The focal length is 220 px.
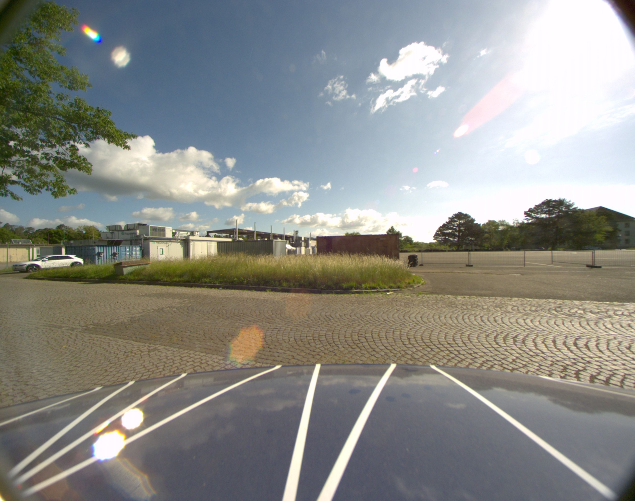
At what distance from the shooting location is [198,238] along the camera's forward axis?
37870 millimetres

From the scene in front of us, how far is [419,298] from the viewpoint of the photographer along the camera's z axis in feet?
26.2

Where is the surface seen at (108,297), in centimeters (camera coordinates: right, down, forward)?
(-833, 175, 883)

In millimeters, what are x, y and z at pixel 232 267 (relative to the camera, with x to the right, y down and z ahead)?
(-4919, 821, 12741)

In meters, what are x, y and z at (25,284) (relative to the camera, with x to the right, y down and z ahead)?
(-18.38, 1.95, 13.96)

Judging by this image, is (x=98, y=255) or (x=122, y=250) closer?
(x=98, y=255)

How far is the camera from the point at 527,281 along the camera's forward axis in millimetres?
10702

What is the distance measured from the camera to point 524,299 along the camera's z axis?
7442mm

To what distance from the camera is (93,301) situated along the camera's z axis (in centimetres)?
817

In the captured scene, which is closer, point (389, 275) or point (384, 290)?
point (384, 290)

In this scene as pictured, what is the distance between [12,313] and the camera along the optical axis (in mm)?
6737

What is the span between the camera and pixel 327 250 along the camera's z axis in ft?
56.0

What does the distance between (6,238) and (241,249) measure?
120243 millimetres

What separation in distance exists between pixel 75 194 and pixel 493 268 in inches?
1047

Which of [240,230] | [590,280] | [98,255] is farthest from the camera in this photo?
[240,230]

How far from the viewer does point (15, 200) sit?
10.9 m

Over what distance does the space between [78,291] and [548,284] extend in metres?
21.3

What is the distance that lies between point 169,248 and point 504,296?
39.2 m

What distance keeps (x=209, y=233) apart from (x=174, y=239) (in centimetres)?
2117

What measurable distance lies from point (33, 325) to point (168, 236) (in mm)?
32814

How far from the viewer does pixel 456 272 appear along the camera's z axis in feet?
48.9

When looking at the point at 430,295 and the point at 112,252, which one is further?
the point at 112,252

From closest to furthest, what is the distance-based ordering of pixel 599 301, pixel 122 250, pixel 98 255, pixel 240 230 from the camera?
1. pixel 599 301
2. pixel 98 255
3. pixel 122 250
4. pixel 240 230
